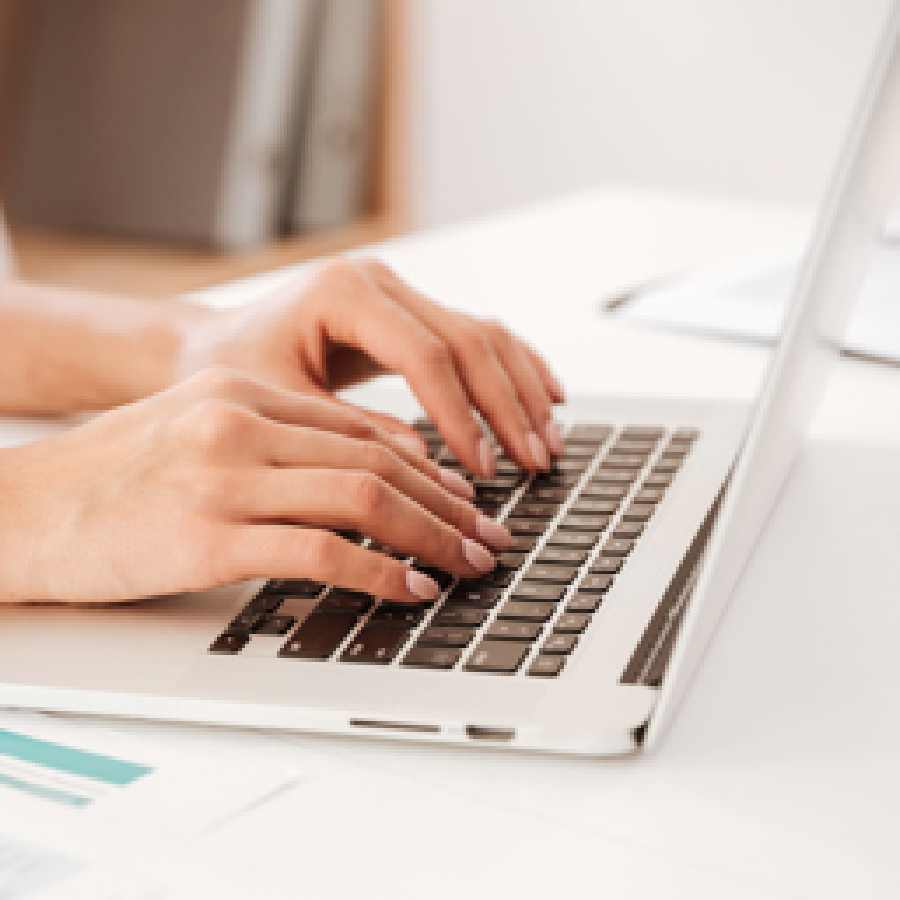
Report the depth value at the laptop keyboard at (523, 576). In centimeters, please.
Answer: 82.7 cm
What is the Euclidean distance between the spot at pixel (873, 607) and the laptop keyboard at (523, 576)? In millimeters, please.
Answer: 112 mm
